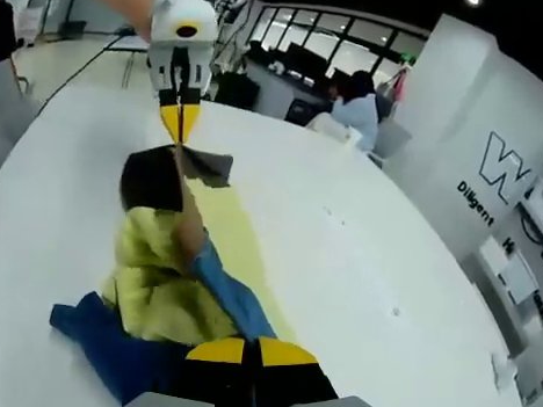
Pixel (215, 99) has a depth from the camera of 2.852 metres.
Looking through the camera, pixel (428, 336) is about 0.337 metres away.
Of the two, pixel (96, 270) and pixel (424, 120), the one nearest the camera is pixel (96, 270).
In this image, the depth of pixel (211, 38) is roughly 0.235 metres.
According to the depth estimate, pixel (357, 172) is 0.800 metres from the camera.
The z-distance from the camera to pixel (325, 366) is 0.225 metres.
